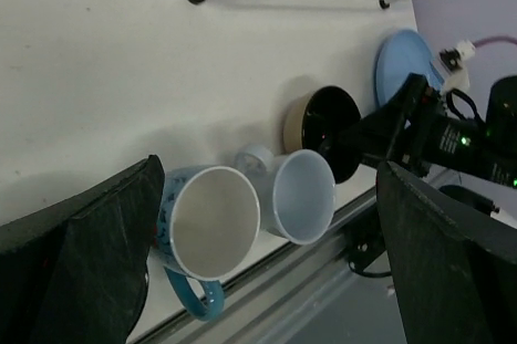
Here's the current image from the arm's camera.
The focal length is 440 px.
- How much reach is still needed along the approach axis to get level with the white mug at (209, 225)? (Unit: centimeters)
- 7.8 cm forward.
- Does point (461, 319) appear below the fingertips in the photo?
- Yes.
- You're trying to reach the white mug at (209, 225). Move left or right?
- I'm going with left.
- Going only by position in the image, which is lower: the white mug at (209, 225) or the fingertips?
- In the image, the white mug at (209, 225) appears lower than the fingertips.
